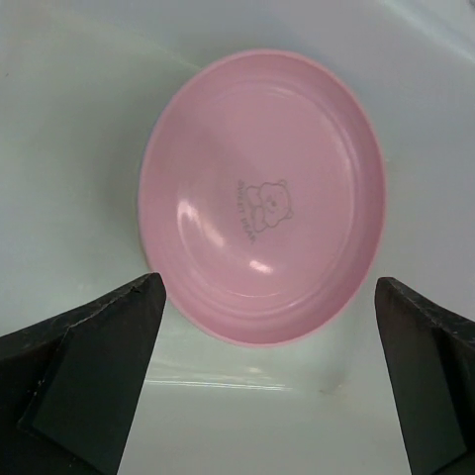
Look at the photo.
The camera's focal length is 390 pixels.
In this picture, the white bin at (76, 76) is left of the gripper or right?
left
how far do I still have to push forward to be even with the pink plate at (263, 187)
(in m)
0.127 m
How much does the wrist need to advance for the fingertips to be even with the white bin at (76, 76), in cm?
15.7 cm
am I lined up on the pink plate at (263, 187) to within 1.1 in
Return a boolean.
false
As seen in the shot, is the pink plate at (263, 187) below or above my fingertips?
above
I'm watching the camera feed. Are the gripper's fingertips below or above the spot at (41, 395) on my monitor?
above
